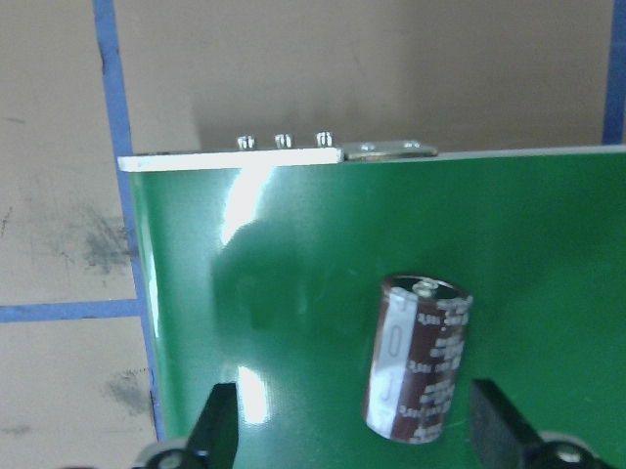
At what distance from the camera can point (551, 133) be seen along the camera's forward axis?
222 mm

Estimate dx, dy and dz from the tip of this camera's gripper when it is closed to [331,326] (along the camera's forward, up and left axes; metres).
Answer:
(0.019, 0.022, 0.006)

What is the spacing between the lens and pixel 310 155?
0.527ft

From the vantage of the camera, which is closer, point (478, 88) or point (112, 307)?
point (478, 88)

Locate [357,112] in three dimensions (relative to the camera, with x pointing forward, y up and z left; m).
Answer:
(0.223, 0.060, -0.020)

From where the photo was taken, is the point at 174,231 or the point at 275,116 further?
the point at 275,116

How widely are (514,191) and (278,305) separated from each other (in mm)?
99

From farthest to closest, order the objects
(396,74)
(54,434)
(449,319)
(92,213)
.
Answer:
(54,434) → (92,213) → (396,74) → (449,319)

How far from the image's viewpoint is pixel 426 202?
0.167 meters

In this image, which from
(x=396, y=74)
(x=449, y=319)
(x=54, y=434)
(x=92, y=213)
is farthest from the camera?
(x=54, y=434)

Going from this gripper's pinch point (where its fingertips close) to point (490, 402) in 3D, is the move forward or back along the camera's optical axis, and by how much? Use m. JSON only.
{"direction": "back", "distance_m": 0.018}

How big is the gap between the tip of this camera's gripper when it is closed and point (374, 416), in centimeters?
2.8

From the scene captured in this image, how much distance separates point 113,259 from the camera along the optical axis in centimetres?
24.4

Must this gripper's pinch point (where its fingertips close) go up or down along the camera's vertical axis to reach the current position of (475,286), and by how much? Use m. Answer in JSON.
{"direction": "up", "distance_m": 0.038}

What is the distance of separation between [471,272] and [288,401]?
0.090 m

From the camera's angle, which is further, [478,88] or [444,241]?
[478,88]

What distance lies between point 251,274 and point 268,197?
0.101 ft

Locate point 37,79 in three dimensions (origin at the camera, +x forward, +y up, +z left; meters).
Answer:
(0.224, 0.077, 0.139)

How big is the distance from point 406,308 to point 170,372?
0.324ft

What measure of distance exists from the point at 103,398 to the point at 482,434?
215mm

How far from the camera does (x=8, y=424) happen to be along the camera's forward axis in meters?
0.270

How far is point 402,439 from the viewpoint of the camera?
0.584ft

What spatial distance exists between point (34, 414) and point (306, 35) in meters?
0.266

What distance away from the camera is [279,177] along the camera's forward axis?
164 millimetres

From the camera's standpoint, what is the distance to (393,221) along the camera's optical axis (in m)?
0.169

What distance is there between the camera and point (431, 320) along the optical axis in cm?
16.2

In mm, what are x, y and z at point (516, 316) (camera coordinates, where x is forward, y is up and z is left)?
(177, -32, -78)
